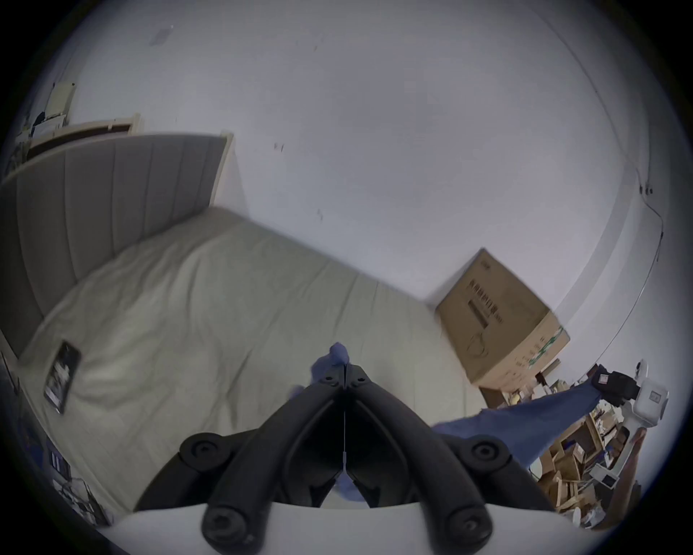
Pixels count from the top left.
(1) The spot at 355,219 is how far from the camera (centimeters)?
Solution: 101
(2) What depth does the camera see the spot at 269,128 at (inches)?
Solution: 30
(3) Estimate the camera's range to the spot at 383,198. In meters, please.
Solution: 0.95
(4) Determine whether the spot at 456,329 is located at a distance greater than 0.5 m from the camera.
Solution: yes
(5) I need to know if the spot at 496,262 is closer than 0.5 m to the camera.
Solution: no
